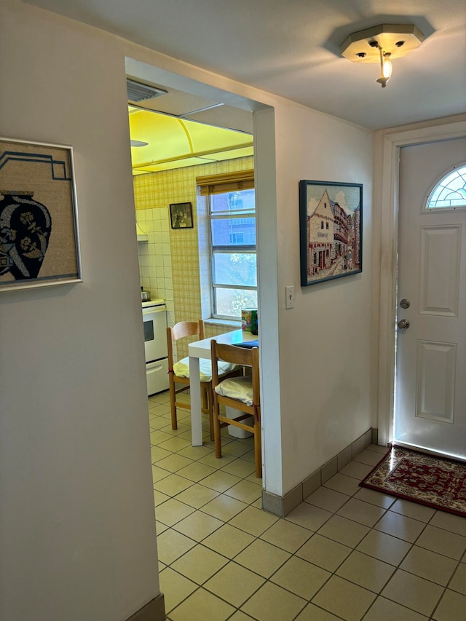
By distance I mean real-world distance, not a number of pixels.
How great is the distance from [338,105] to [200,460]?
2.39m

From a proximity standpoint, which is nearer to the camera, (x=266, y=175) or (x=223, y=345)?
(x=266, y=175)

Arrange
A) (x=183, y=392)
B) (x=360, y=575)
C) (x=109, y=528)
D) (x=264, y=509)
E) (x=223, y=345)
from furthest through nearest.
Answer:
(x=183, y=392) > (x=223, y=345) > (x=264, y=509) > (x=360, y=575) > (x=109, y=528)

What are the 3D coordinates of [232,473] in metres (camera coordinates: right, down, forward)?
(0.00, 1.06, 3.10)

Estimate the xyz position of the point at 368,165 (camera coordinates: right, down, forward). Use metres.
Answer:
(0.89, -0.95, 3.13)

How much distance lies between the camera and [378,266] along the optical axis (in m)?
3.28

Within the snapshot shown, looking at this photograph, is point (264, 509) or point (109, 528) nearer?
point (109, 528)

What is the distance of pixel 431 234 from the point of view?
3.10 meters

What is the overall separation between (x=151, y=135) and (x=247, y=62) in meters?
1.94

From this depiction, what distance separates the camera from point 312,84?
213 centimetres

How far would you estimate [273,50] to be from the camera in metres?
1.71

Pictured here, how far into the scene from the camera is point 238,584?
6.89 feet

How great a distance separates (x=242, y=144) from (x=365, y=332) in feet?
5.66

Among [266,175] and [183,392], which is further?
[183,392]

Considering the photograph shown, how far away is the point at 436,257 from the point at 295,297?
116 centimetres

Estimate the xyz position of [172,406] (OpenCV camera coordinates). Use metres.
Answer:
(-0.48, 0.76, 3.79)

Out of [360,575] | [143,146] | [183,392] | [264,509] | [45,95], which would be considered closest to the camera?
[45,95]

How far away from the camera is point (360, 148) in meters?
3.02

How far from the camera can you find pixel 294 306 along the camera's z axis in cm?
254

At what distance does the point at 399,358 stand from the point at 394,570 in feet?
4.96

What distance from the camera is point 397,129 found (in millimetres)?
3059

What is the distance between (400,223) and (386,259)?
26 centimetres

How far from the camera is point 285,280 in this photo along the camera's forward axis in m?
2.46
